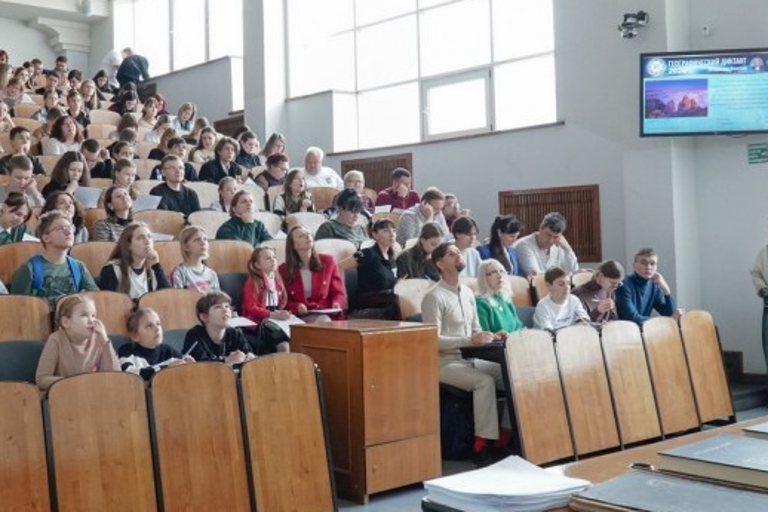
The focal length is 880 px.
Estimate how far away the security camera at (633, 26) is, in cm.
682.8
